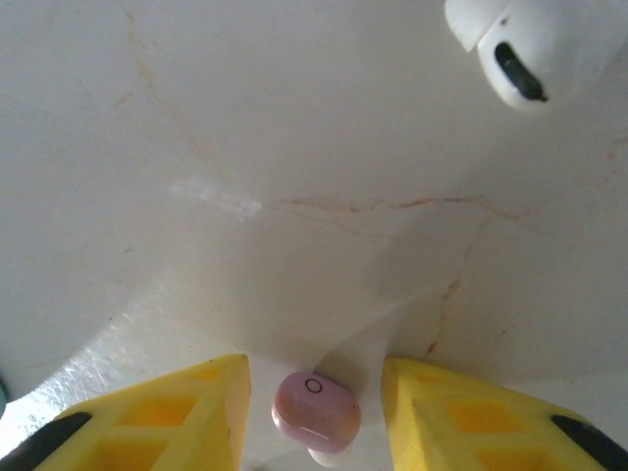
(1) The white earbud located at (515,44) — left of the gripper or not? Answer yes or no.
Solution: no
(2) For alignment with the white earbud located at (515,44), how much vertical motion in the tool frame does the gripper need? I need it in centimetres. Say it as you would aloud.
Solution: seven centimetres up
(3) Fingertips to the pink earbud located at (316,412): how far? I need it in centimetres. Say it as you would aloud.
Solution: one centimetre
